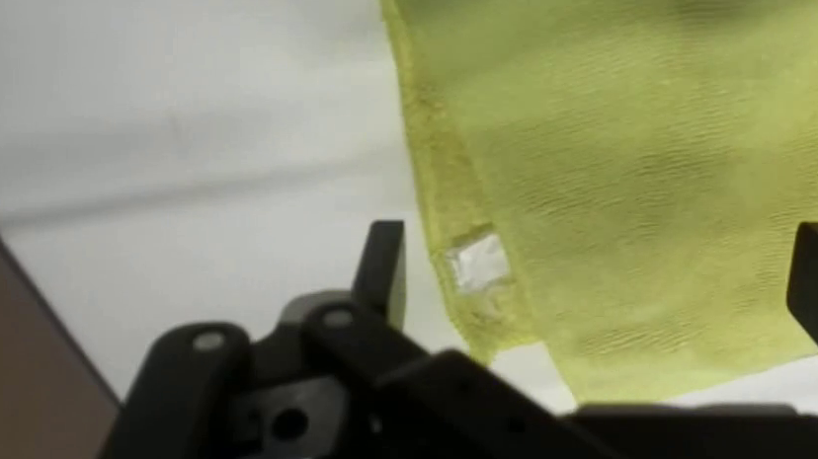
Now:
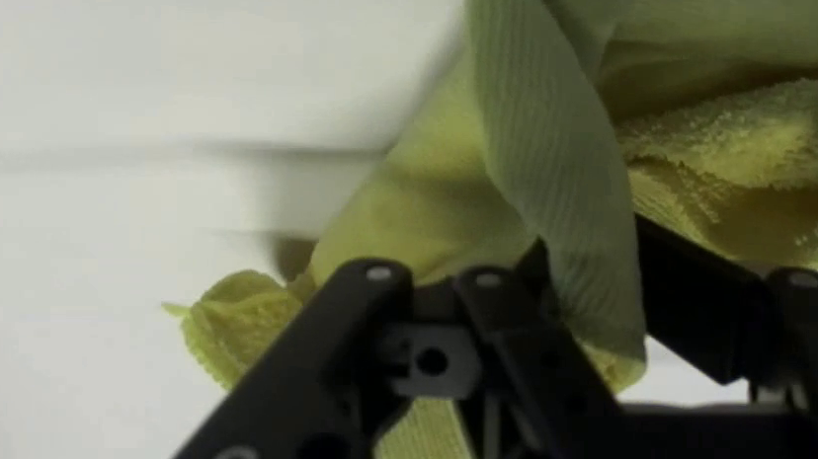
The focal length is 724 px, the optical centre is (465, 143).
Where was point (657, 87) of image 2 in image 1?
out of view
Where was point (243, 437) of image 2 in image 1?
on the gripper
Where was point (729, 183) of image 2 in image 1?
out of view
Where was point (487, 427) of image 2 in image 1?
on the gripper
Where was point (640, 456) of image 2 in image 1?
on the gripper
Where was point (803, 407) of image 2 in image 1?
on the gripper
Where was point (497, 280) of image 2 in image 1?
on the gripper
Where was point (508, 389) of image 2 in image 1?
on the gripper
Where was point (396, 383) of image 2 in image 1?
on the gripper
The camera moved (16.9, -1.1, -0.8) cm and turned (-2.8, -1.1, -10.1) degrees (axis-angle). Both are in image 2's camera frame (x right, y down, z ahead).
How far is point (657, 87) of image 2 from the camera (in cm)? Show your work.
Same point in image 1: out of view, so can't triangulate
Estimated depth ≈ 17.1 cm
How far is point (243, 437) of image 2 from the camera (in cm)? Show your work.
Same point in image 1: it moves with the camera, so can't triangulate
Estimated depth ≈ 8.8 cm
